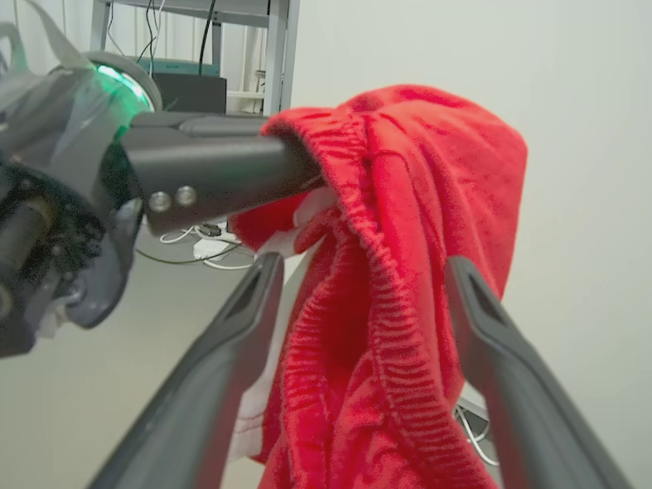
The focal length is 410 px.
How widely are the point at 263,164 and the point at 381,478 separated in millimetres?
79

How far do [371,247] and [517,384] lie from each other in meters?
0.04

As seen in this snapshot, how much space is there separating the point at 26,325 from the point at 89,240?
0.02 metres

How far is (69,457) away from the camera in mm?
662

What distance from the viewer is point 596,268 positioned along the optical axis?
0.55m

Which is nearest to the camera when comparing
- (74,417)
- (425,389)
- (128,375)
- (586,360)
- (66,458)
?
(425,389)

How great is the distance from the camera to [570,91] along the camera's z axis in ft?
1.69

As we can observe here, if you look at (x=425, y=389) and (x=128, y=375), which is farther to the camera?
(x=128, y=375)

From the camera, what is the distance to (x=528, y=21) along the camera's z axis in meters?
0.53

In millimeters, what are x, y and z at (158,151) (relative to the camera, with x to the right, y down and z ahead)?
(-37, -20, 93)

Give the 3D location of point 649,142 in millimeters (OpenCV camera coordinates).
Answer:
(411, -130, 472)

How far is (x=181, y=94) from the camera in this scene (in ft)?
5.72

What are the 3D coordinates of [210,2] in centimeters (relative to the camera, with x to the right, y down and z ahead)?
(-29.3, -61.5, 105.9)

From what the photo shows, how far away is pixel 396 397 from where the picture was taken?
0.09 meters

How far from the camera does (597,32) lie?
47.8 cm

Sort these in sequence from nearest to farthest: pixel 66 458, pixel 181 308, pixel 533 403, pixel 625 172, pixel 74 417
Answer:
pixel 533 403 < pixel 625 172 < pixel 66 458 < pixel 74 417 < pixel 181 308

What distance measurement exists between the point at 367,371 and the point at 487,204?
0.238ft

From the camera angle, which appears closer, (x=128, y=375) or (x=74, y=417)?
(x=74, y=417)

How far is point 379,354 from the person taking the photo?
0.10 metres

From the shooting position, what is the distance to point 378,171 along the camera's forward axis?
101 mm

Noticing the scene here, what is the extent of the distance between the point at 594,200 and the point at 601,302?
0.494 ft

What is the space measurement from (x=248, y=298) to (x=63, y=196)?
0.04 metres

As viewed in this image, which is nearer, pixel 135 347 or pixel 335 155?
pixel 335 155
